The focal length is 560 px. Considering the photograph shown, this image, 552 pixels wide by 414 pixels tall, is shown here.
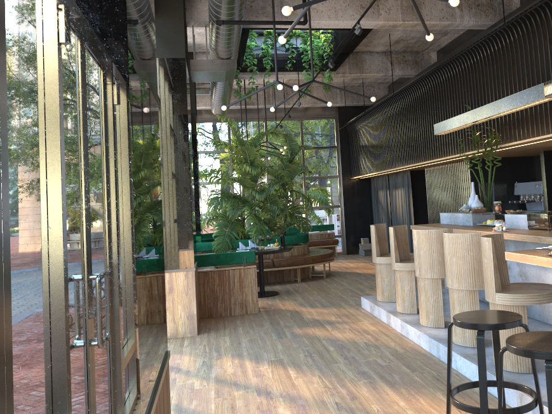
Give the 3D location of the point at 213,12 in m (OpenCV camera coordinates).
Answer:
(-0.69, -2.11, 6.09)

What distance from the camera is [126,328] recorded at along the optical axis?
1858 mm

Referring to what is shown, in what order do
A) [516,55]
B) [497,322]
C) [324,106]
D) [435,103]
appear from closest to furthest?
[497,322]
[516,55]
[435,103]
[324,106]

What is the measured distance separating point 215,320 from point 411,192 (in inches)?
234

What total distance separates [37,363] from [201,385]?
3235 mm

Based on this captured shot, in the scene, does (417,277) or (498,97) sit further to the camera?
(498,97)

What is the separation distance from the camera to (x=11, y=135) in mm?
1823

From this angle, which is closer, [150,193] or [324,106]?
[150,193]

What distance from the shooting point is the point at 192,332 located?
267 inches

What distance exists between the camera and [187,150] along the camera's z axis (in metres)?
6.79

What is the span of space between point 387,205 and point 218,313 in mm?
6987

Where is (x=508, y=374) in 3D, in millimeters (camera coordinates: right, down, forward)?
(1659, 1200, 3972)

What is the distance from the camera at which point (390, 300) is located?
7.09 meters

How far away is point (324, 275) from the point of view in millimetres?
10850

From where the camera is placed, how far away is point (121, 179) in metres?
1.86

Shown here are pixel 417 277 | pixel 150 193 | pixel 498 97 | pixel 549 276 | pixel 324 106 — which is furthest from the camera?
pixel 324 106

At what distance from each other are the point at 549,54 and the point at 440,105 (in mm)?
3107

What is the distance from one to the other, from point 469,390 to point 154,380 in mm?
2758

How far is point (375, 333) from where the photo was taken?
6.17 m

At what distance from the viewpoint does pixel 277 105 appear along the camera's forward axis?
22.7 feet

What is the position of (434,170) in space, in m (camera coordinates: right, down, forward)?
(3.07, -0.70, 10.69)

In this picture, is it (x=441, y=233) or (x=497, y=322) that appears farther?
(x=441, y=233)

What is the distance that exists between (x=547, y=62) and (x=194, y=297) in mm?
4847
